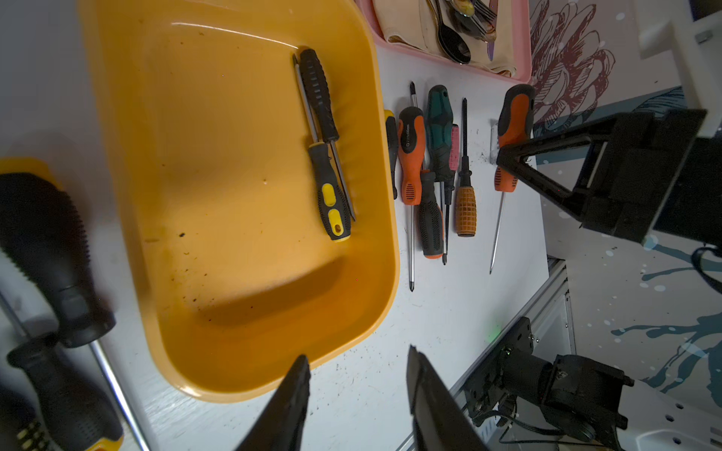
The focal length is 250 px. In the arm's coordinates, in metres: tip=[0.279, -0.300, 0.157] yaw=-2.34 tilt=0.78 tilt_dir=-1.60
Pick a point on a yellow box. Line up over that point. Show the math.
Yellow box: at (234, 195)
Going straight down, the gripper lands at: (260, 290)
Gap right in the image ~ -0.020 m
Gap up in the image ~ 0.071 m
Image right, in the arm's axes = (cos(yaw), sin(yaw)) = (cos(-2.34), sin(-2.34)) = (-0.696, -0.718)
Image up, in the arm's axes = (-sin(yaw), cos(yaw)) = (0.718, -0.696)
Move = gap right * image right + gap up * image up = -0.020 * (-0.696, -0.718) + 0.071 * (0.718, -0.696) = (0.065, -0.035) m
New position = tip + move = (0.279, -0.300) + (0.065, -0.035) = (0.344, -0.335) m
Length of the move = sqrt(0.065**2 + (-0.035)**2) = 0.074 m
Already lined up (within 0.02 m)? 0.074 >= 0.02, so no
